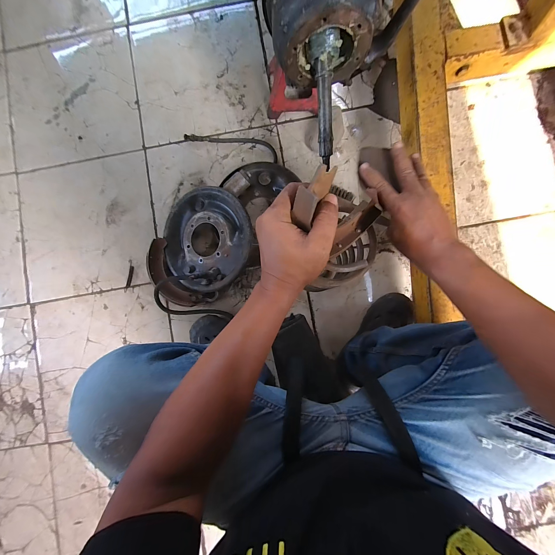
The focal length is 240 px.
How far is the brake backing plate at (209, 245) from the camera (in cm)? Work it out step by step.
Edges: (208, 186), (208, 293)
True span ≈ 29.0 cm
Span in the image = 293 − 186 = 107 px
Depth = focal length × true span / span in the image = 240 × 29.0 / 107 = 65.0 cm
